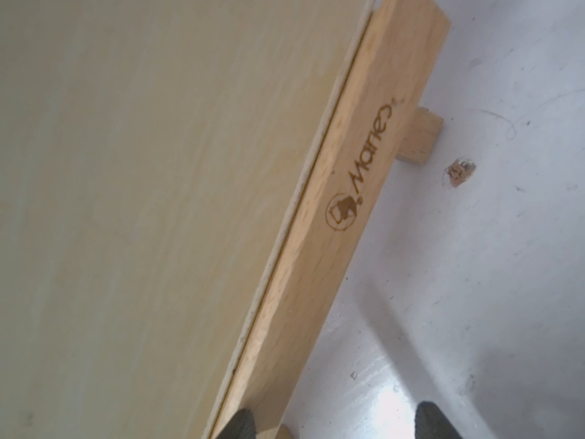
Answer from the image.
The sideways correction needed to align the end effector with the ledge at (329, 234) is 0.2cm right.
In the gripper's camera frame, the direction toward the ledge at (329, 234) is up.
